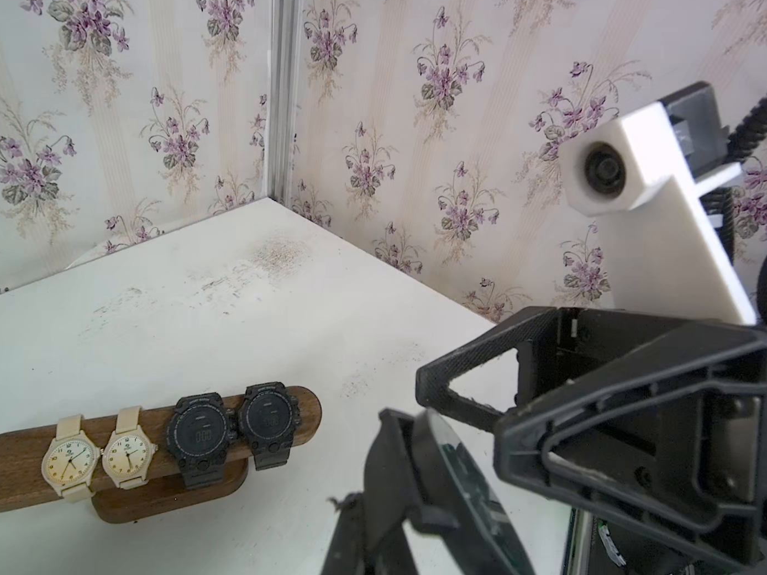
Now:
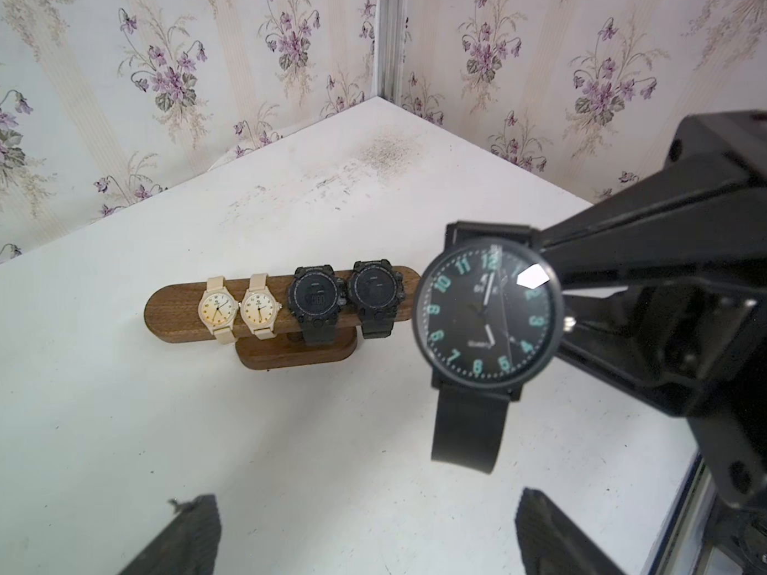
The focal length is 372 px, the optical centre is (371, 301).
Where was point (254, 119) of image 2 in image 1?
[131, 214]
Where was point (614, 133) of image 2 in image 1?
[472, 247]
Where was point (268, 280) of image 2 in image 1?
[142, 415]
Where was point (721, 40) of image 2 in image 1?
[537, 189]
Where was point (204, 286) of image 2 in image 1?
[52, 432]
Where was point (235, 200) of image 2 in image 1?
[101, 305]
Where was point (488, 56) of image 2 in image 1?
[368, 175]
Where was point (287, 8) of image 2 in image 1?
[174, 114]
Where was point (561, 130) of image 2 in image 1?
[432, 241]
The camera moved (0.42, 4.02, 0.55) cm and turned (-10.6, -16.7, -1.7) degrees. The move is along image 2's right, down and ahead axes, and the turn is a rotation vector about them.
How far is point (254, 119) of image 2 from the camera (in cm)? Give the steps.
In image 1: (131, 214)
Lens distortion: small, but non-square pixels can throw off triangulation
Depth by eye ~ 66.4 cm
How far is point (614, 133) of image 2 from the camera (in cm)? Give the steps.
In image 1: (472, 247)
Lens distortion: small, but non-square pixels can throw off triangulation
Depth by eye ~ 57.9 cm
